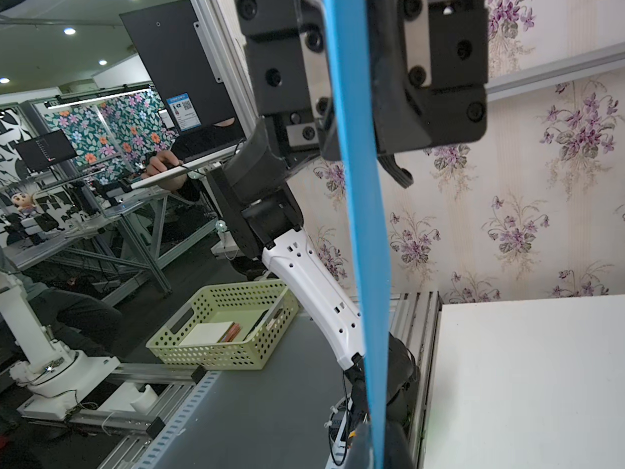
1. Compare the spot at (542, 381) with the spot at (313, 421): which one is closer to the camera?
spot at (542, 381)
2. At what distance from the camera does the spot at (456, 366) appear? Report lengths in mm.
541
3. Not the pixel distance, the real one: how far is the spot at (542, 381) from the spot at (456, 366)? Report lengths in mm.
135
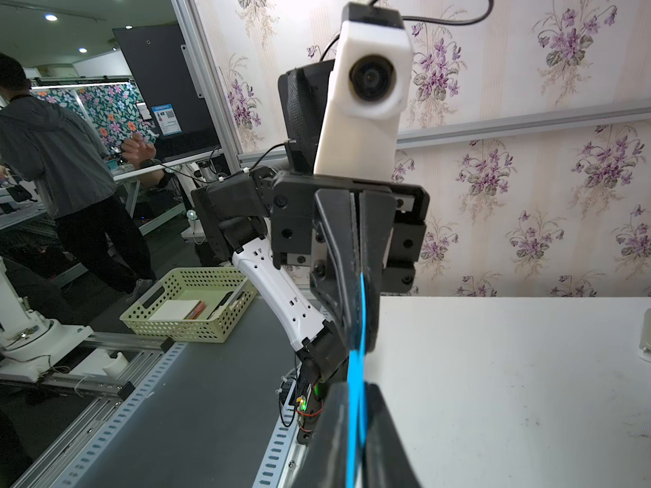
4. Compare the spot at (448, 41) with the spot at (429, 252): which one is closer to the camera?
spot at (448, 41)
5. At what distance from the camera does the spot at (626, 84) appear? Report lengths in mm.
446
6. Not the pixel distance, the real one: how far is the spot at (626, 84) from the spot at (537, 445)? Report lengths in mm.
602
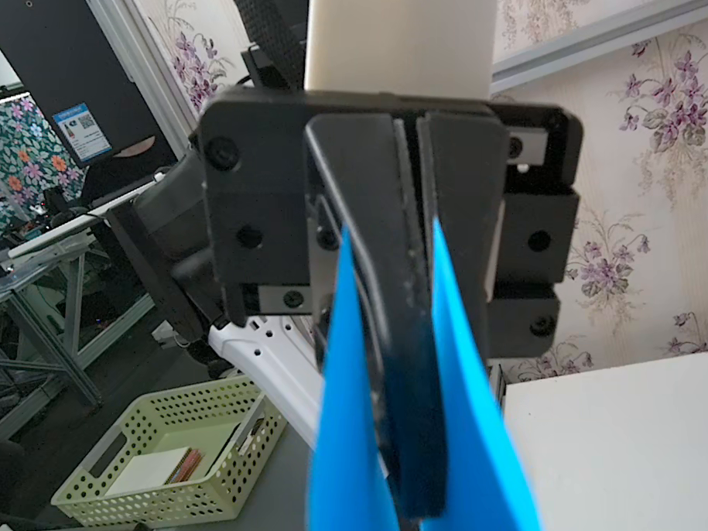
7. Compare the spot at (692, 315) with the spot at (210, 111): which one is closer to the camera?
spot at (210, 111)
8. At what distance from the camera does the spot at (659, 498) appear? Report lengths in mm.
472
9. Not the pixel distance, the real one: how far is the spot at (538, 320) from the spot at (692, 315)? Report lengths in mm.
636
